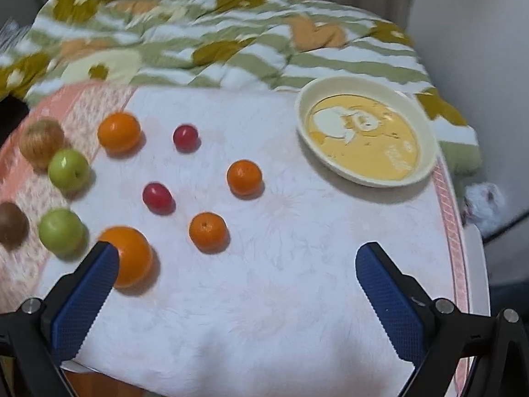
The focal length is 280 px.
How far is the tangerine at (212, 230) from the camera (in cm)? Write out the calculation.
Physical span ≈ 3.6 cm
Opposite edges: (192, 241), (226, 224)
Span in the image = √((226 - 192)² + (241 - 224)²) = 38 px
Distance from the camera = focal length · physical span / span in the image = 280 · 3.6 / 38 = 26.5 cm
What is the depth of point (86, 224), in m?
0.289
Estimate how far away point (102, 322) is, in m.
0.221
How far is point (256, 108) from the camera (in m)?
0.392
